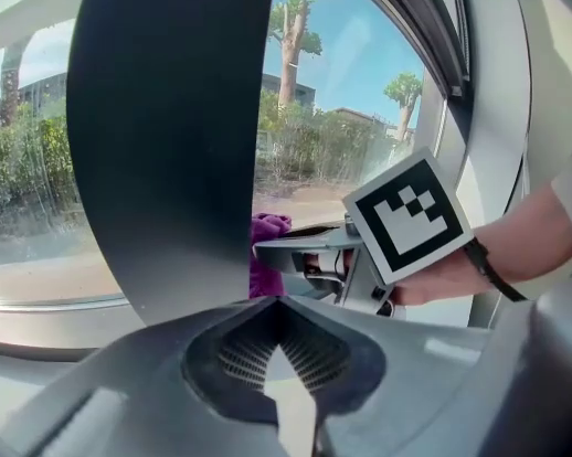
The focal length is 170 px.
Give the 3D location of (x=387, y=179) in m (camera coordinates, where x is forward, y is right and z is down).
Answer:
(0.093, 0.063, -0.029)

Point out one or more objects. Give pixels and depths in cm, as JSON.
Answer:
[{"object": "cloth", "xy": [267, 282], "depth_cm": 20.5}]

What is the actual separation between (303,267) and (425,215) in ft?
0.356

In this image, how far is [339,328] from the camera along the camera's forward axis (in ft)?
0.226

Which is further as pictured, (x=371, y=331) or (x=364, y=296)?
(x=364, y=296)

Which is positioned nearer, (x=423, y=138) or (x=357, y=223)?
(x=357, y=223)

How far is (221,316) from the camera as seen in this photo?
0.078 metres

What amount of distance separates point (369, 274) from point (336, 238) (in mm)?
38

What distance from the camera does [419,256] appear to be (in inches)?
3.57

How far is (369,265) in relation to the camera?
106 millimetres

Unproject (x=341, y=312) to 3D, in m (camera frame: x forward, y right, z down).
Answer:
(0.083, 0.030, 0.045)

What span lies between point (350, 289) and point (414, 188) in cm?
8.3

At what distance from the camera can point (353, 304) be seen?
0.407 ft

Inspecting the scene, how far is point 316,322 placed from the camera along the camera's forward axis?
7.6cm

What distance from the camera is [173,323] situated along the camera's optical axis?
6.4cm

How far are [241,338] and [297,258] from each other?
0.093 meters

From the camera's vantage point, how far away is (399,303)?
135 millimetres

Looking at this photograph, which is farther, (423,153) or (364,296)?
(364,296)
